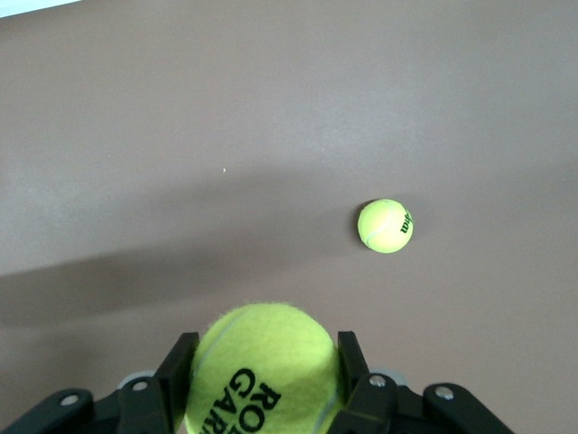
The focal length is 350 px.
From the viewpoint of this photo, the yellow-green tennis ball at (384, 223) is 16.4 in away.
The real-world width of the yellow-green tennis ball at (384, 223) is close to 2.6 in.
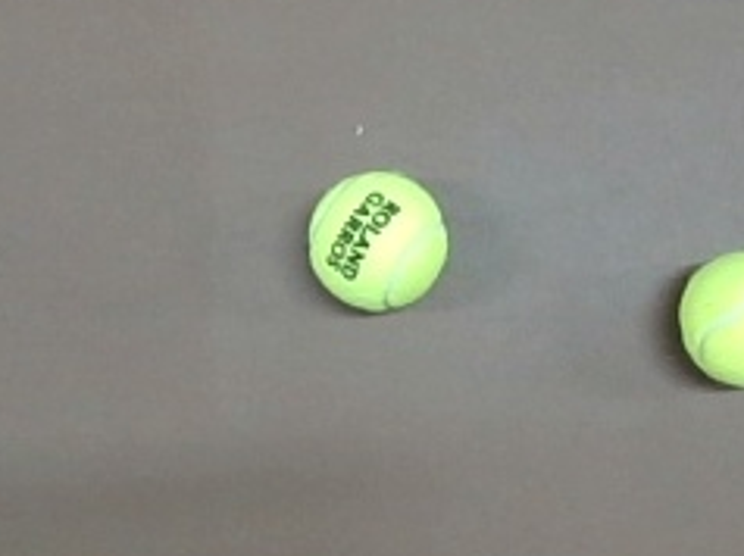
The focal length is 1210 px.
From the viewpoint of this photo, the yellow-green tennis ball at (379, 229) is 22.7 in away.
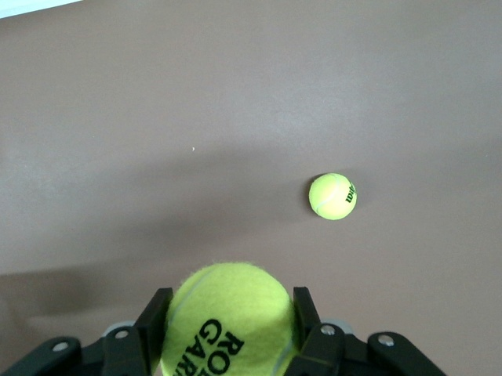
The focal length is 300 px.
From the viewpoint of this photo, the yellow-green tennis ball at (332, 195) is 16.5 in away.
